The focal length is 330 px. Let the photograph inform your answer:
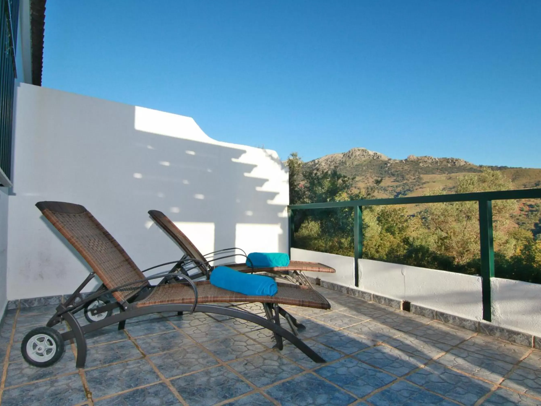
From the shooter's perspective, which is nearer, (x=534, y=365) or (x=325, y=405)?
(x=325, y=405)

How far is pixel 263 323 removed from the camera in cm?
236

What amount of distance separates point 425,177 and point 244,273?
16.7m

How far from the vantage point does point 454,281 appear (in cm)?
354

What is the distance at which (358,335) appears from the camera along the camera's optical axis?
3.10m

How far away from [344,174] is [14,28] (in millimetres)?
8934

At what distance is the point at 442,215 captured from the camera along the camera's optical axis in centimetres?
828

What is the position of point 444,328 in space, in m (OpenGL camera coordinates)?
(1.77, -1.28, -3.38)

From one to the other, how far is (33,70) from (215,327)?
6.28 metres

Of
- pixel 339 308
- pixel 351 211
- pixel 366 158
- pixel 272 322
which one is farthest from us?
pixel 366 158

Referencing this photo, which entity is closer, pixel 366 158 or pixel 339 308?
pixel 339 308

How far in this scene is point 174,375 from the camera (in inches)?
89.2

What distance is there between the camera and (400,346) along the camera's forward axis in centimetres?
285

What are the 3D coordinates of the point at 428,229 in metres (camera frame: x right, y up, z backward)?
(3.03, -0.51, -6.32)

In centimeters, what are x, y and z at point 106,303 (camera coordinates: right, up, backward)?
(-162, -99, -319)

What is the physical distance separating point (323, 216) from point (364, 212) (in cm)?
85

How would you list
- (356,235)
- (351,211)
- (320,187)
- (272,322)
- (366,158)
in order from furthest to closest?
(366,158), (320,187), (351,211), (356,235), (272,322)

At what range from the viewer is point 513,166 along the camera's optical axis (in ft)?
49.4

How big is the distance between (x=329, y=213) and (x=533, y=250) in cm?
352

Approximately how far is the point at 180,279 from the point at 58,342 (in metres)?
1.75

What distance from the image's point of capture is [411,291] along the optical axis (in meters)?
3.96

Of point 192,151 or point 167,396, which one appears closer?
point 167,396

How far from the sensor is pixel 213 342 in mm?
2876
